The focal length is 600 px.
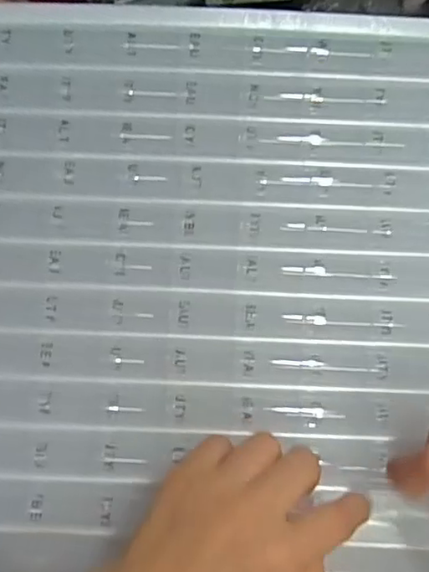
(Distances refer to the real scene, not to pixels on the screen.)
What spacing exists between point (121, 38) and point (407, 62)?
172mm

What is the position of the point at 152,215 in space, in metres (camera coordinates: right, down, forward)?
(-0.036, -0.041, 0.351)

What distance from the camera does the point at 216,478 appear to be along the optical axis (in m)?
0.271

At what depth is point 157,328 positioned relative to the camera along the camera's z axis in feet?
1.127

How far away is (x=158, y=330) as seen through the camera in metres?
0.343

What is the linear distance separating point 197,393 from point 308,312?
7.8 cm

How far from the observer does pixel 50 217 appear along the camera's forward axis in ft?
1.143

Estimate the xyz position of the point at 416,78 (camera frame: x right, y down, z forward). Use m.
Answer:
(0.121, -0.125, 0.363)

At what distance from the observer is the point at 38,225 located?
1.139ft

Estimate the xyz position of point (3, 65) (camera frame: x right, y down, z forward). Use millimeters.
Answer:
(-126, -132, 357)

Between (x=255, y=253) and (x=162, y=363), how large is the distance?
8.2cm

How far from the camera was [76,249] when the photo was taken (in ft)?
1.137

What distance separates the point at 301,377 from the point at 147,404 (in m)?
0.088

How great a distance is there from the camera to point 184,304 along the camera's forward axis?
0.344 metres

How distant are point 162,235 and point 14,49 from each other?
144 mm

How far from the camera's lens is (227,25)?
14.21 inches

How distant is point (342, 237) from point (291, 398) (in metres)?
0.097

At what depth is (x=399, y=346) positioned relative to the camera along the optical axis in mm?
344
